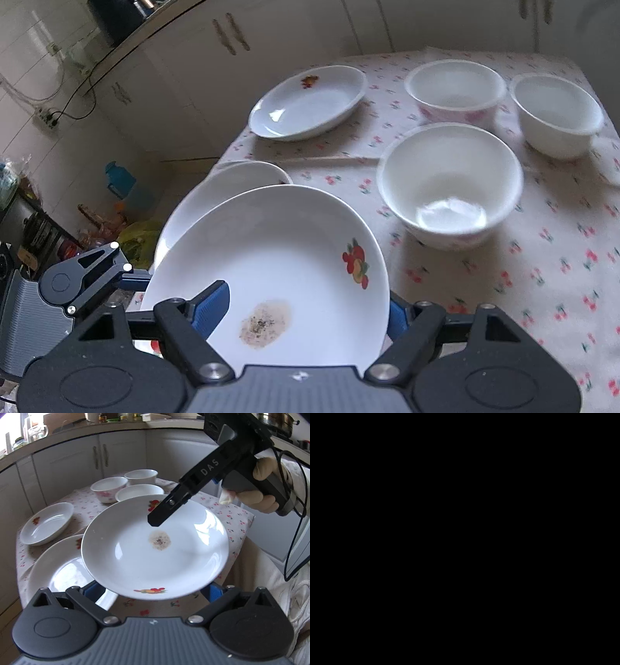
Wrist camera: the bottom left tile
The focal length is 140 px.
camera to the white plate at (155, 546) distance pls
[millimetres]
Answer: 185 mm
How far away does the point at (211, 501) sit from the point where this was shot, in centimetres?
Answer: 39.3 cm
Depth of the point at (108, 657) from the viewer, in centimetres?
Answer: 3.8 cm
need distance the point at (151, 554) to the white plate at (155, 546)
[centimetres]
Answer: 1.3 cm
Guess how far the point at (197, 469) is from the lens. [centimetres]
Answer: 10.9 cm
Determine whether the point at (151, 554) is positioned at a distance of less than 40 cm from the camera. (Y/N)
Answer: Y
